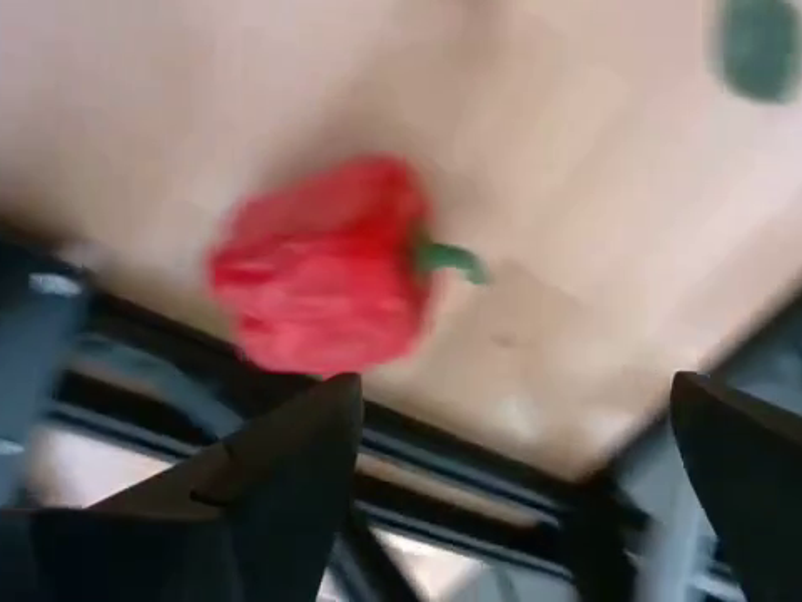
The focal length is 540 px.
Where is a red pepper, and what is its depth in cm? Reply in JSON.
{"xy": [324, 260], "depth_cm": 18.3}
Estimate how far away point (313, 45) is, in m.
0.195
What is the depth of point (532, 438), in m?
0.348
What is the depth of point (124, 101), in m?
0.198
